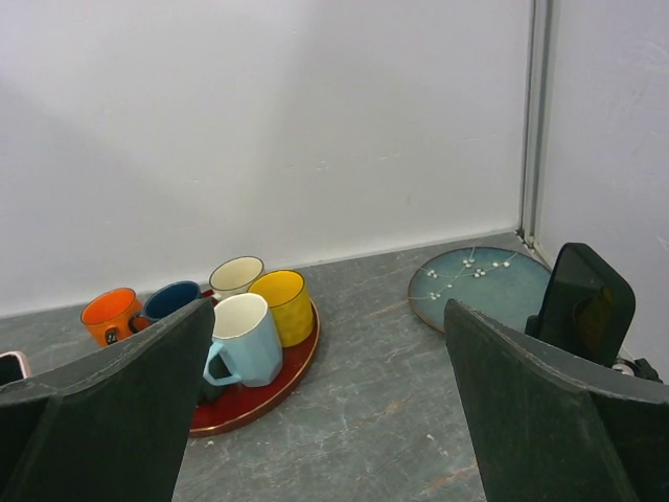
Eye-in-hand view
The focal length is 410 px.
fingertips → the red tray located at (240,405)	43.9 cm
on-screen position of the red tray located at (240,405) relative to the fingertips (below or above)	below
